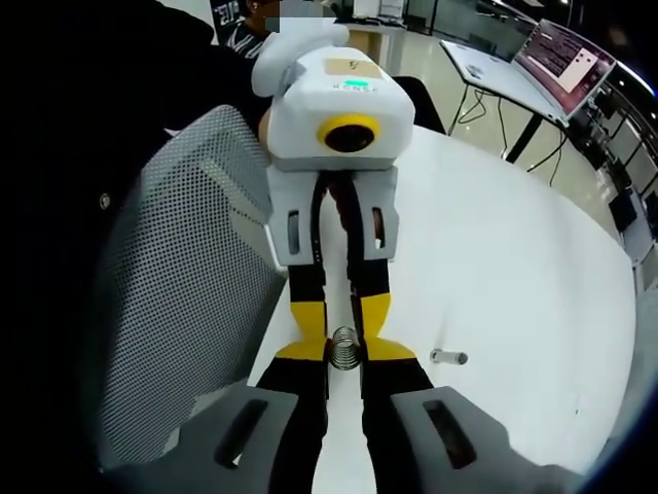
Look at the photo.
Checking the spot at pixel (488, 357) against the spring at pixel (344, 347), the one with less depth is the spring at pixel (344, 347).
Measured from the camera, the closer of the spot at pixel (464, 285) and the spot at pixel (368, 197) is the spot at pixel (368, 197).
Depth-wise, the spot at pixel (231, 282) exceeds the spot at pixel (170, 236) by 0.063 meters.
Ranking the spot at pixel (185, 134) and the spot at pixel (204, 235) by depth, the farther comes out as the spot at pixel (204, 235).
